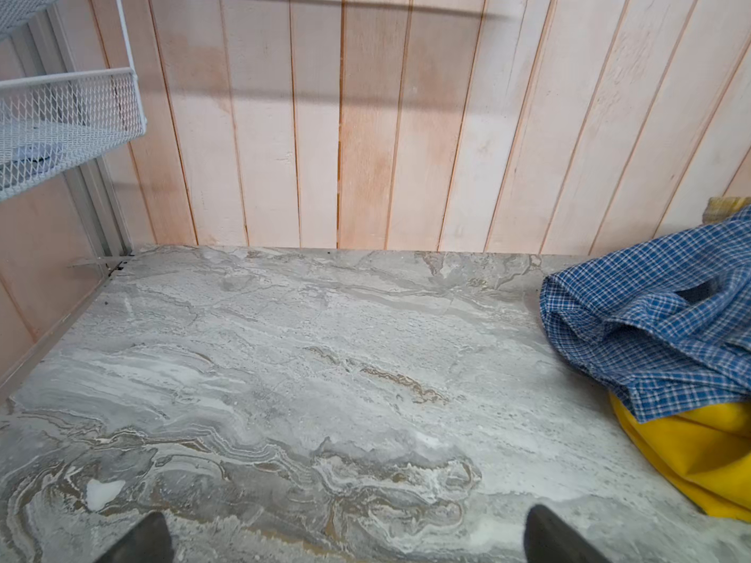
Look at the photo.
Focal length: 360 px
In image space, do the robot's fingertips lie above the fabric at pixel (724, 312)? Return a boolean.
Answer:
False
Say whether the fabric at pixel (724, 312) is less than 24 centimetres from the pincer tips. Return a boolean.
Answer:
False
